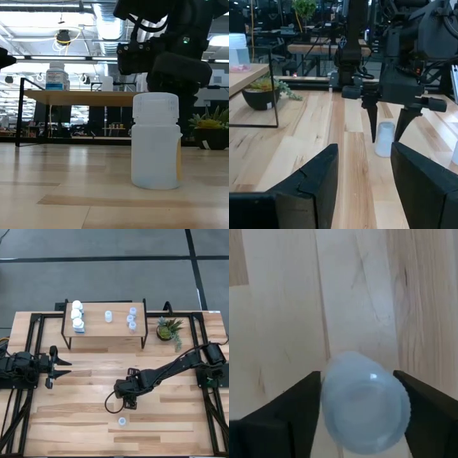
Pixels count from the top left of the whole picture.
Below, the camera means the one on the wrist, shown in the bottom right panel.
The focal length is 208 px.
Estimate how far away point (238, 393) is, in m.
0.13
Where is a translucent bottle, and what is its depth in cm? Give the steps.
Pixel: (347, 381)
Edges: (338, 444), (383, 369)
Apparent size = √((383 − 338)² + (444 − 369)²) = 87 px
True size ≈ 3.3 cm
Distance from the camera = focal length × true size / apparent size = 208 × 3.3 / 87 = 7.9 cm
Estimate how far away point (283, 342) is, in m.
0.13
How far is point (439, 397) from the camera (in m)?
0.07
